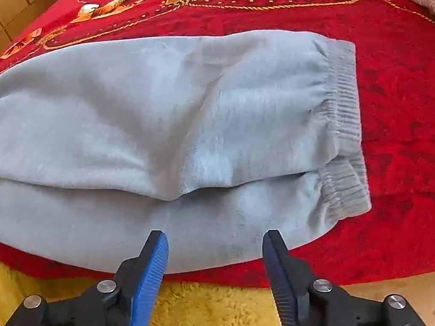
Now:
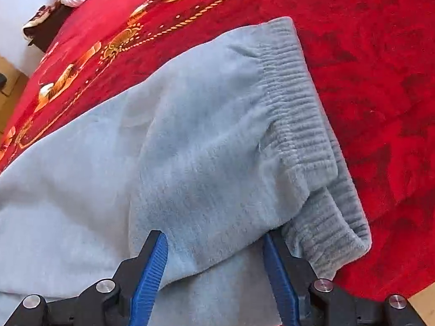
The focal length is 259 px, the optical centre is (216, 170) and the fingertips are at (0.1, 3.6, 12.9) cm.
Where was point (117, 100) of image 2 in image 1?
[190, 39]
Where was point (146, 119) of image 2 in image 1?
[222, 62]
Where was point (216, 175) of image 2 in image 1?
[275, 117]
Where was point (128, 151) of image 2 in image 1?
[192, 80]
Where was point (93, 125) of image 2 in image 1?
[160, 50]
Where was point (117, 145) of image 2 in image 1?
[182, 72]
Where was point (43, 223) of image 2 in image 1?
[63, 116]
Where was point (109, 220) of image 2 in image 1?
[158, 128]
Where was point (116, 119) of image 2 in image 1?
[184, 54]
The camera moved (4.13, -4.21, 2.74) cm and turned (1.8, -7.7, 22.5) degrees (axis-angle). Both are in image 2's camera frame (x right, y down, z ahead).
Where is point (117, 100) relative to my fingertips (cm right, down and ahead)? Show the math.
Match in image 1: (190, 39)
Lens distortion: large, but it mostly cancels out here
With the camera's turn undone = (190, 39) rotated by (-1.8, 7.7, -22.5) degrees = (179, 64)
Parallax in x = 179 - 117 = 62 px
Pixels from centre = 179 - 216 = -37 px
Depth = (focal length × move right - pixels from centre × move ahead) / parallax = (259 × 4.13 - (-37) × 2.74) / 62 = (1069.67 - (-101.38)) / 62 = 1171.05 / 62 = 18.9 cm
Right of the camera ≈ -7.8 cm
Down from the camera ≈ -5.5 cm
Offset = (right, down, depth) - fingertips = (-7.8, -5.5, 18.9) - (0.1, 3.6, 12.9) = (-7.9, -9.1, 6.0) cm
Between the fingers? no
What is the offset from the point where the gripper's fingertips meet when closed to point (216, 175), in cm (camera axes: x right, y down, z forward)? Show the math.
Match in image 1: (275, 117)
Lens distortion: small
With the camera's turn undone = (275, 117) rotated by (-1.8, 7.7, -22.5) degrees = (287, 98)
Parallax in y = 98 - 175 = -77 px
Pixels from centre = 98 - 170 = -72 px
Depth = (focal length × move down - pixels from centre × move ahead) / parallax = (259 × (-4.21) - (-72) × 2.74) / (-77) = (-1090.39 - (-197.28)) / (-77) = -893.11 / (-77) = 11.6 cm
Right of the camera = (x - centre x) × depth / focal length = (216 - 216) × 11.6 / 259 = 0.0 cm
Down from the camera = (y - centre y) × depth / focal length = (175 - 170) × 11.6 / 259 = 0.2 cm
Offset = (right, down, depth) - fingertips = (0.0, 0.2, 11.6) - (0.1, 3.6, 12.9) = (-0.1, -3.4, -1.3) cm
Between the fingers? no
